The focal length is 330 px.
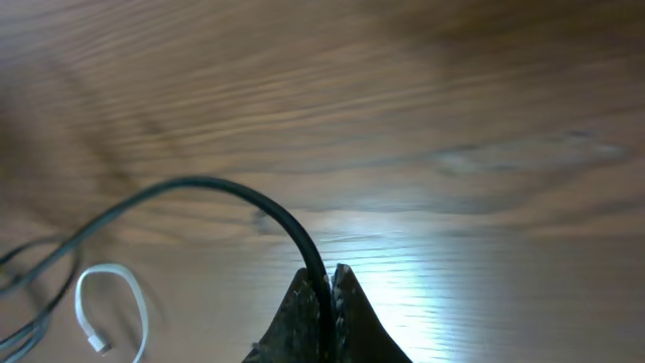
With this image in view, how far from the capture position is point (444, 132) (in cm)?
18.3

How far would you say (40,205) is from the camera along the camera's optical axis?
0.32 metres

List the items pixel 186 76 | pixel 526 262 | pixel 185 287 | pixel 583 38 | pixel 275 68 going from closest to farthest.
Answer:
pixel 583 38
pixel 526 262
pixel 275 68
pixel 186 76
pixel 185 287

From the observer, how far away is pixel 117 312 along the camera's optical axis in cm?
31.2

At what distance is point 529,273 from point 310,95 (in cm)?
16.4

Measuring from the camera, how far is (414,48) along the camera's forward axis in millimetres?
180

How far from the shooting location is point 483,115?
0.573 ft

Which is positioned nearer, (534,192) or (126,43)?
(534,192)

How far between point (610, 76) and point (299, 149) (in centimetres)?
16.5

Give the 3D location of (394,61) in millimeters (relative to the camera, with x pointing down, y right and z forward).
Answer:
(-67, 43, 185)

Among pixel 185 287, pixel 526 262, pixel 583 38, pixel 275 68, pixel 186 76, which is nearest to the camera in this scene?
pixel 583 38

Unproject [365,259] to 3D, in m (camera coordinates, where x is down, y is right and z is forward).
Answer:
(0.052, 0.030, 0.214)

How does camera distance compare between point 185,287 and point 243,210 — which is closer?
point 243,210

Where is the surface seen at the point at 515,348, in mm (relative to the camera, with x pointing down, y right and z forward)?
(100, 116, 192)

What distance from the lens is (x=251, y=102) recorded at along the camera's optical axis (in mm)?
220

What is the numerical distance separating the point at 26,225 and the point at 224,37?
302 millimetres

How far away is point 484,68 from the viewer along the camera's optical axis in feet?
0.56

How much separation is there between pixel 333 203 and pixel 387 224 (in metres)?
0.04

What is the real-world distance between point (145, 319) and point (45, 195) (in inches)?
6.16

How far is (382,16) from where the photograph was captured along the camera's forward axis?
182 mm

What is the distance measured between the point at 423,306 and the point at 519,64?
0.489 ft

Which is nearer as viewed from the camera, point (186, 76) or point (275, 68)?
point (275, 68)

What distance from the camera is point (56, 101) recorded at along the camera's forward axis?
11.23 inches
